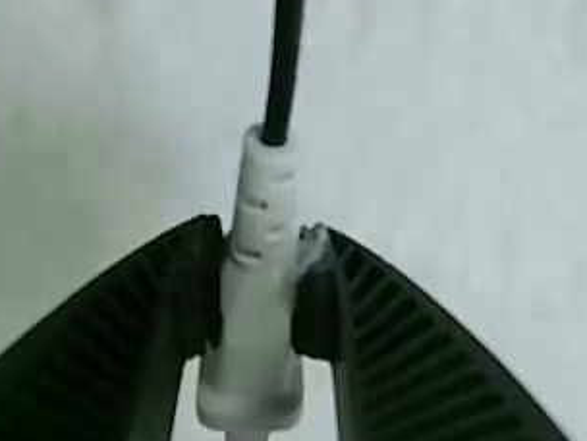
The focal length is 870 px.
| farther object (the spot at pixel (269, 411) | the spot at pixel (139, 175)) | spot at pixel (139, 175) |
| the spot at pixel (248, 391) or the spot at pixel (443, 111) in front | spot at pixel (248, 391) |
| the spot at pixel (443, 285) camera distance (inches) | 7.7 |
